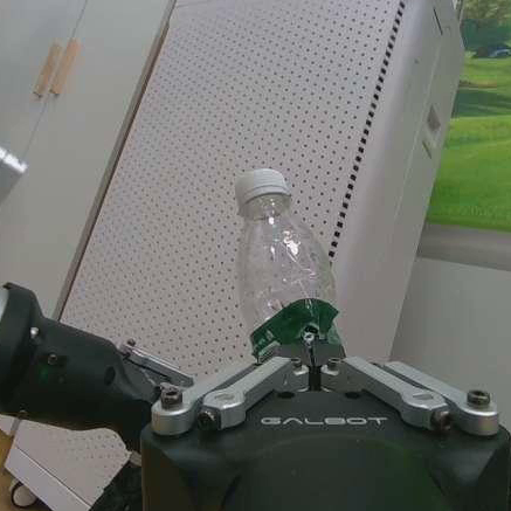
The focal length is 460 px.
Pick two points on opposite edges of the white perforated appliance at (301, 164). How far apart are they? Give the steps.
True size ≈ 58.4 cm
Edge pixels: (135, 122), (429, 197)
Size in the image = √((429 − 135)² + (197 − 122)²) = 303 px
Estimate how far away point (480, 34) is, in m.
1.146
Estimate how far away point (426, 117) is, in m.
0.754
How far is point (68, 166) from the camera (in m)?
1.058
